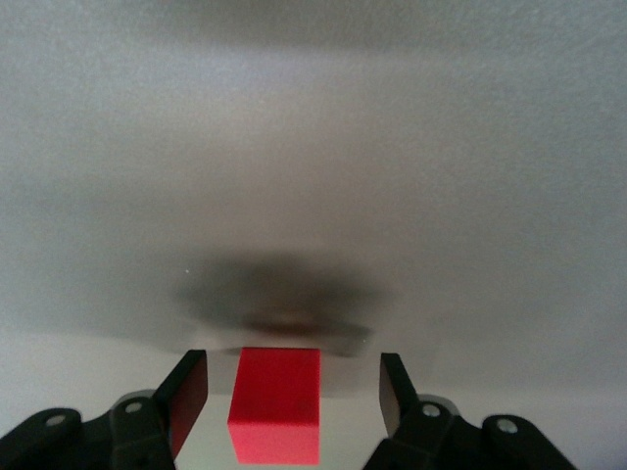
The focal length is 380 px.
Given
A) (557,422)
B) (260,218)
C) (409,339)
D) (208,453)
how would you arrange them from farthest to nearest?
(208,453)
(557,422)
(409,339)
(260,218)

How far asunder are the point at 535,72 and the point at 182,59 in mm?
87

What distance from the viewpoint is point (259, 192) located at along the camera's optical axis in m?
0.115

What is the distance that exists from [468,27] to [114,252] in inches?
4.92

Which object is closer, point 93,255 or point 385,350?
point 93,255

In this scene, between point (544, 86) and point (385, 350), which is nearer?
point (544, 86)

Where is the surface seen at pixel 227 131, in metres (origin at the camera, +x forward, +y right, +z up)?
(0.103, -0.024, 0.029)

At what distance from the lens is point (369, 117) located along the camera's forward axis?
10.1cm

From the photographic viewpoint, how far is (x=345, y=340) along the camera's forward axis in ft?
0.513

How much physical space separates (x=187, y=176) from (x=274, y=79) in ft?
0.127

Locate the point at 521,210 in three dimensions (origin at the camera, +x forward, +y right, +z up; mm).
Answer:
(117, 64, 9)

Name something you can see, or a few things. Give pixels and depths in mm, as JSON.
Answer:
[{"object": "red cube", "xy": [275, 403], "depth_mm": 140}]

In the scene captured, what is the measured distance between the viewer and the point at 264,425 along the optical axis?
0.135 meters

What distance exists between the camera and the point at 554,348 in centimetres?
15.7

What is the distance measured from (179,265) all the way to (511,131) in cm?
11.2

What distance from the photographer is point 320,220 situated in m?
0.121

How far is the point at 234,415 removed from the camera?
13.7cm

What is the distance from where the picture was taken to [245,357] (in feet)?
0.512
